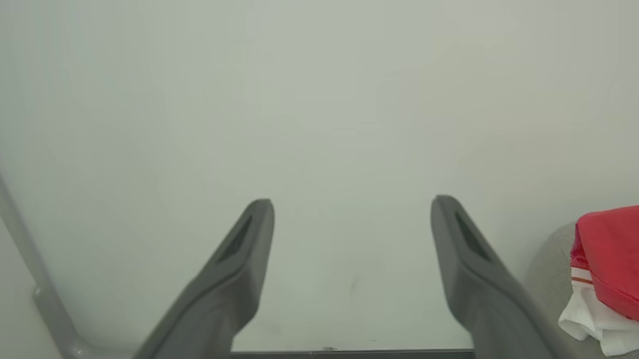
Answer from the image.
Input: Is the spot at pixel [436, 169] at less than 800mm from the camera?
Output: Yes.
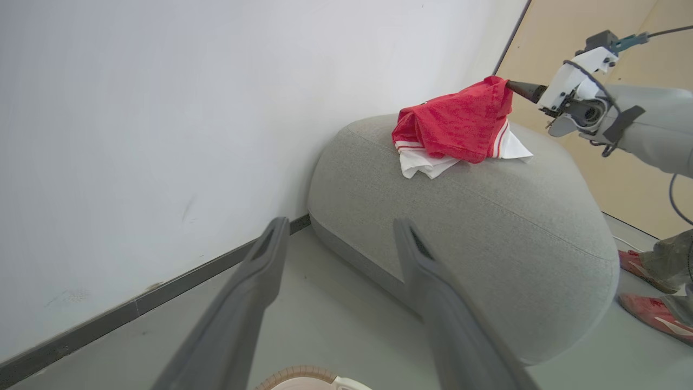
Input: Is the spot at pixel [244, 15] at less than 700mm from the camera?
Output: Yes.
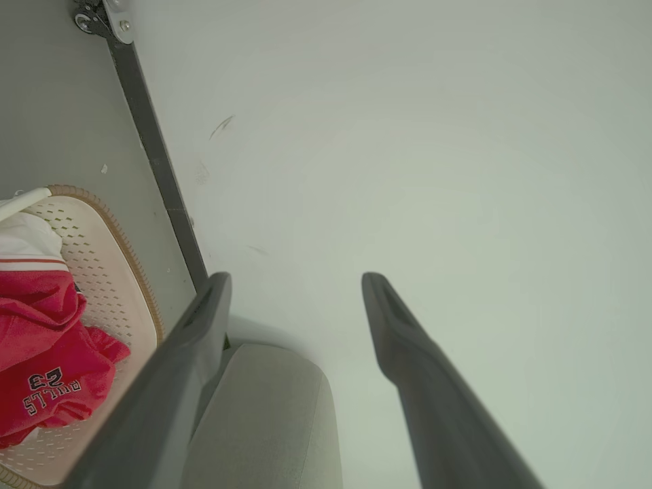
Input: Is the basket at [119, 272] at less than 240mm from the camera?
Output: No.
